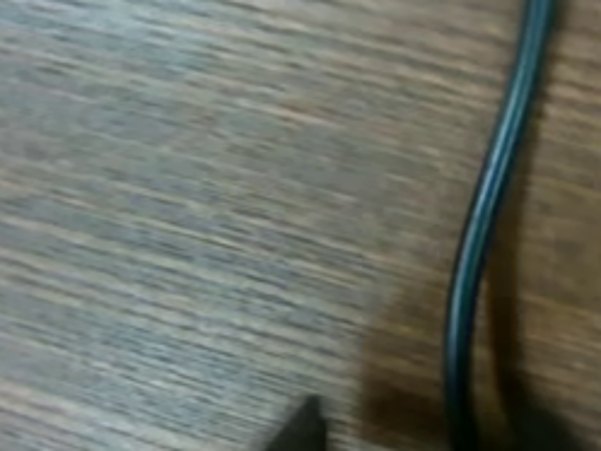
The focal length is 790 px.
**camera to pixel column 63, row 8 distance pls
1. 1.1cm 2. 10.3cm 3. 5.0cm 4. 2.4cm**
2

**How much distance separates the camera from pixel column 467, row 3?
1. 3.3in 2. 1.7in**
1

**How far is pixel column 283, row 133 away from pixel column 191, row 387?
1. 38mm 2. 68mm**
1

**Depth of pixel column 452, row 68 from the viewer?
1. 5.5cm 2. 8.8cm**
2

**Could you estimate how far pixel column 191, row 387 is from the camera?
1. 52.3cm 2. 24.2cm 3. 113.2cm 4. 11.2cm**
4

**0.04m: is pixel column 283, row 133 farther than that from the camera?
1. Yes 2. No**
1

